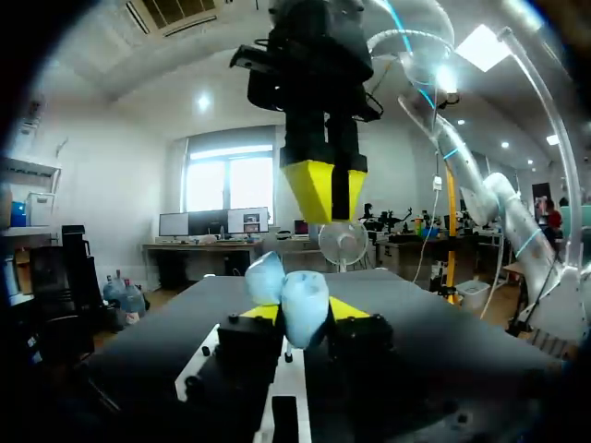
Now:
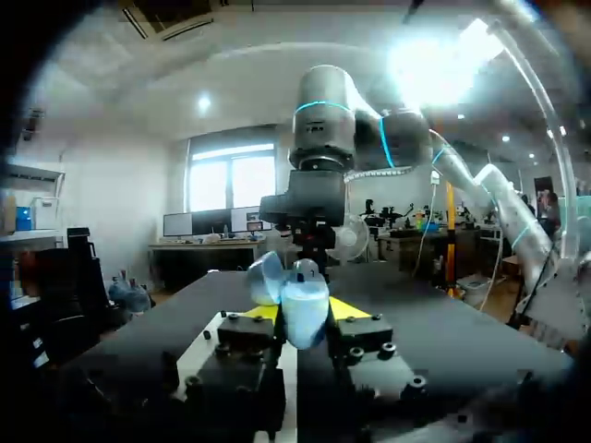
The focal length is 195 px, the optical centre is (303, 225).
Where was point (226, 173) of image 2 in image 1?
[224, 173]
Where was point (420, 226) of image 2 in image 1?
[419, 231]
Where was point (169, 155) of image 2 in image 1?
[167, 154]
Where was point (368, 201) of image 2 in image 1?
[367, 205]
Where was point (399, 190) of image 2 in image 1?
[398, 194]
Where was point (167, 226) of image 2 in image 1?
[163, 226]
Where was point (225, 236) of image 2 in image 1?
[222, 237]
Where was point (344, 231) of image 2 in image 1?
[344, 236]
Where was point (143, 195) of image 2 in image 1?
[140, 193]
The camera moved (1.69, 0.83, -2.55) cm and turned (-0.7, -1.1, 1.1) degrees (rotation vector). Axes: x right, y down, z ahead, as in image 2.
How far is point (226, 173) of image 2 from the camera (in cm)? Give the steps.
In image 1: (224, 173)
Lens distortion: too large to triangulate
Depth ≈ 290.2 cm
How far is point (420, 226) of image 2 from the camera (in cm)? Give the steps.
In image 1: (419, 231)
Lens distortion: too large to triangulate
Depth ≈ 159.3 cm
